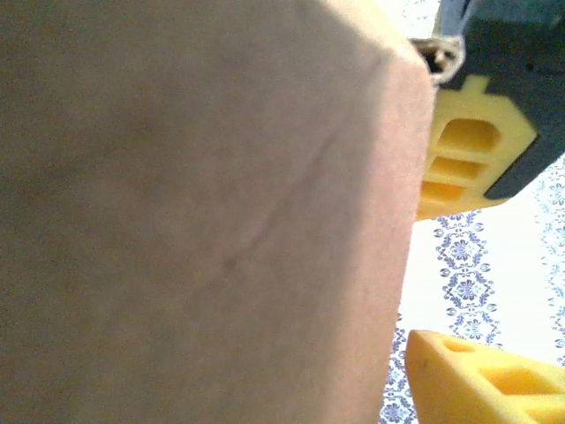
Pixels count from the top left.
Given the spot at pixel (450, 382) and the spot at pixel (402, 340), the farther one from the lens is the spot at pixel (402, 340).
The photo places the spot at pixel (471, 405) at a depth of 6.3 cm.
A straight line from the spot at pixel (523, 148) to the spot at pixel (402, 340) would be 53.0 cm long.
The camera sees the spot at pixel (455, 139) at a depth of 6.8 cm.
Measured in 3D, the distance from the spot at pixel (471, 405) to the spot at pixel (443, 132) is 5.1 cm.
